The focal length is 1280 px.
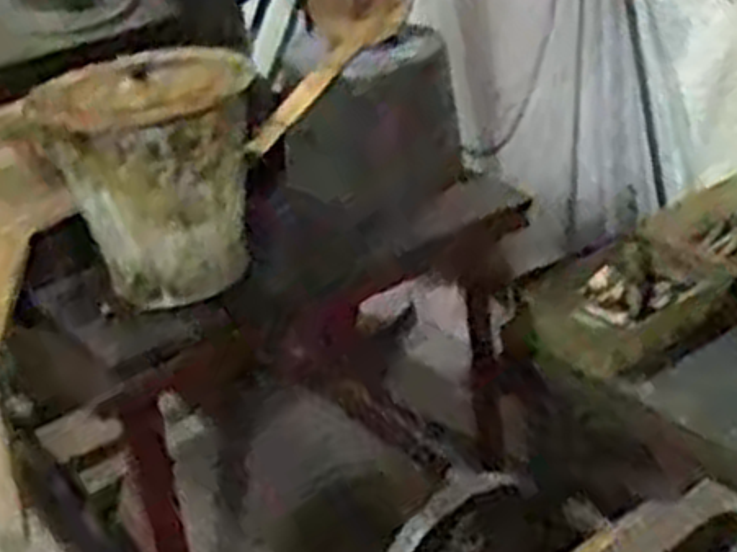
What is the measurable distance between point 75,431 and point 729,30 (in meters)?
1.34

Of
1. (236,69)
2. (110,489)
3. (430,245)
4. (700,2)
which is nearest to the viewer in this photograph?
(236,69)

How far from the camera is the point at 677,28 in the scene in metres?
2.15

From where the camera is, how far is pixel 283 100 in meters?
1.56

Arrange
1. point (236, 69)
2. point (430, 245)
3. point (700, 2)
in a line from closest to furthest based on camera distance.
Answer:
point (236, 69)
point (430, 245)
point (700, 2)

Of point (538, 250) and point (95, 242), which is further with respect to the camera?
point (538, 250)

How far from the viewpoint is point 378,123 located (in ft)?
5.70

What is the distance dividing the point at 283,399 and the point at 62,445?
403 millimetres

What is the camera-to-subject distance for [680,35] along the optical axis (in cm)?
216.5

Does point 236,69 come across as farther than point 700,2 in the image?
No

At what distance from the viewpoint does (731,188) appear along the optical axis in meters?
1.94

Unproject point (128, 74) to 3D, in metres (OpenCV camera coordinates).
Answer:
(-0.281, -0.236, 1.485)

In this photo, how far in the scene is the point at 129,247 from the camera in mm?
1550

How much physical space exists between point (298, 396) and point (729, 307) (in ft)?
2.99

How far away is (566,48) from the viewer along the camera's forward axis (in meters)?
2.22

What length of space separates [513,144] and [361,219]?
620 mm

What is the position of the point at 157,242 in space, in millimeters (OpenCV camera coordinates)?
(-243, -39, 1475)

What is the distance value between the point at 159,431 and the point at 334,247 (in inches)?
26.68

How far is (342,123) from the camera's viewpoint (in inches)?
68.05

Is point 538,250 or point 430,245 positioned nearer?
point 430,245

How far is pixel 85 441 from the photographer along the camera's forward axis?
232.1 cm

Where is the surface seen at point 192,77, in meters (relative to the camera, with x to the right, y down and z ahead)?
(-0.207, -0.233, 1.487)

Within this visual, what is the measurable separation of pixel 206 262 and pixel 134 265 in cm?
12.1
